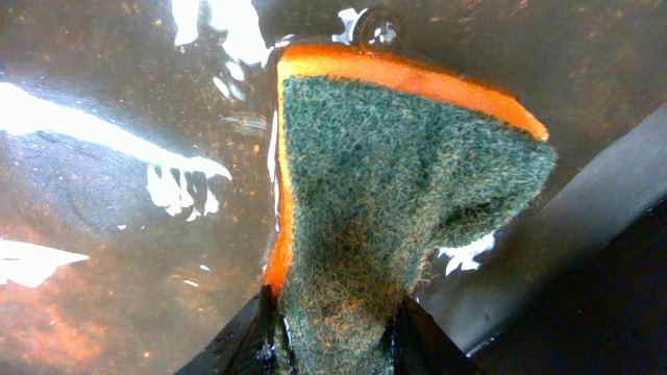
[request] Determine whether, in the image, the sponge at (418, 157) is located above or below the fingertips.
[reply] above
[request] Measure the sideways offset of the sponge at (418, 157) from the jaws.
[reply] right: 1.9 cm
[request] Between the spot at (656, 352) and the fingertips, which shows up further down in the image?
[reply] the spot at (656, 352)
